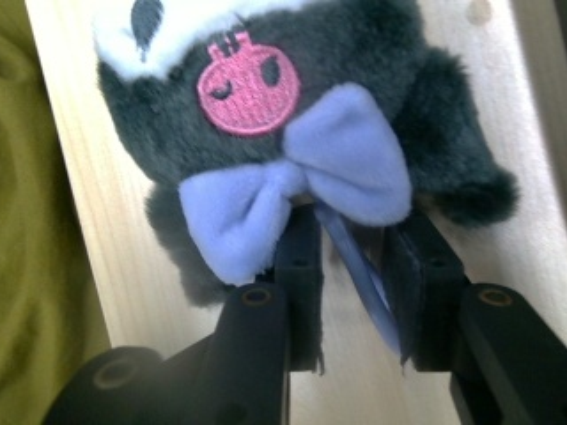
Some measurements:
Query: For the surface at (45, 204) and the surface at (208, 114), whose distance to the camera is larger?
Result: surface at (45, 204)
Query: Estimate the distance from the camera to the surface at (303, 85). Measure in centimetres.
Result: 7.7
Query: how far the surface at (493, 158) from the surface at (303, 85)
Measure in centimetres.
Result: 5.4
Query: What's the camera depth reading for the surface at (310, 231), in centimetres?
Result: 8.1
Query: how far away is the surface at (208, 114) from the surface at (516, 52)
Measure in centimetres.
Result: 7.6
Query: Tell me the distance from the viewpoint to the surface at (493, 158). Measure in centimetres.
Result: 9.5
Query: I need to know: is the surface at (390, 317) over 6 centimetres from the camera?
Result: yes
